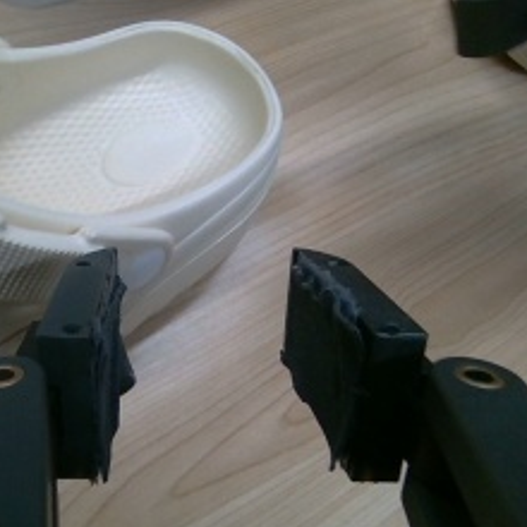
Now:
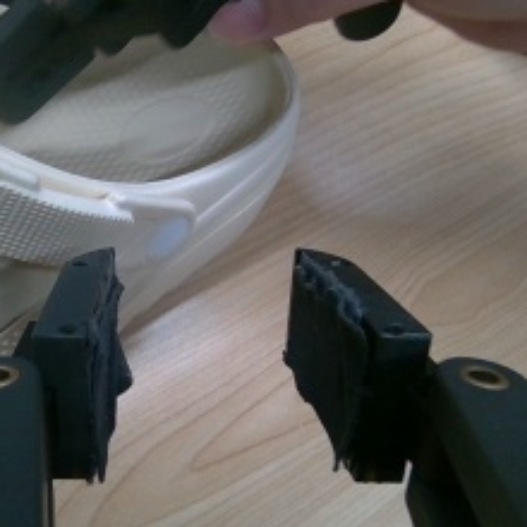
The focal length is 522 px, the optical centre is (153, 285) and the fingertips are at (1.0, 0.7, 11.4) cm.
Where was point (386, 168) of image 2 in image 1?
[375, 188]
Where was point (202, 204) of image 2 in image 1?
[180, 233]
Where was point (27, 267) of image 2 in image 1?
out of view
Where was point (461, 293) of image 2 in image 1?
[448, 315]
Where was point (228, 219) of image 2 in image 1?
[210, 244]
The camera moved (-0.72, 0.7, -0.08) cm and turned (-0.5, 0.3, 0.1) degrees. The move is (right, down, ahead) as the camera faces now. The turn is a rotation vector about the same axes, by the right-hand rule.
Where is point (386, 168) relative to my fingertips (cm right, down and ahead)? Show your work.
In image 1: (375, 188)
Lens distortion: small
With the camera's turn undone = (375, 188) rotated by (0.5, -0.3, -0.1) degrees = (372, 183)
Shift in y = 183 - 168 = 15 px
Pixels from centre = 183 - 285 = -102 px
Depth = (focal length * move down - pixels from centre * move ahead) / shift = (522 * 0.7 - (-102) * (-0.08)) / 15 = (365.4 - 8.16) / 15 = 357.24 / 15 = 23.8 cm
Right of the camera = (x - centre x) * depth / focal length = (386 - 153) * 23.8 / 522 = 10.6 cm
Down from the camera = (y - centre y) * depth / focal length = (168 - 285) * 23.8 / 522 = -5.3 cm
Offset = (right, down, depth) - fingertips = (10.6, -5.3, 23.8) - (1.0, 0.7, 11.4) = (9.6, -6.0, 12.4) cm
Would the fingertips close on that exact spot? no
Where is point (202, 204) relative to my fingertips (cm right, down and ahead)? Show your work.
In image 1: (180, 233)
Lens distortion: small
With the camera's turn undone = (180, 233) rotated by (0.5, -0.3, -0.1) degrees = (177, 228)
Shift in x = 177 - 202 = -25 px
Pixels from centre = 177 - 153 = 24 px
Depth = (focal length * move right - pixels from centre * move ahead) / shift = (522 * (-0.72) - 24 * (-0.08)) / (-25) = (-375.84 - (-1.92)) / (-25) = -373.92 / (-25) = 15.0 cm
Right of the camera = (x - centre x) * depth / focal length = (202 - 153) * 15.0 / 522 = 1.4 cm
Down from the camera = (y - centre y) * depth / focal length = (204 - 285) * 15.0 / 522 = -2.3 cm
Offset = (right, down, depth) - fingertips = (1.4, -2.3, 15.0) - (1.0, 0.7, 11.4) = (0.4, -3.0, 3.6) cm
Would the fingertips close on that exact spot? no
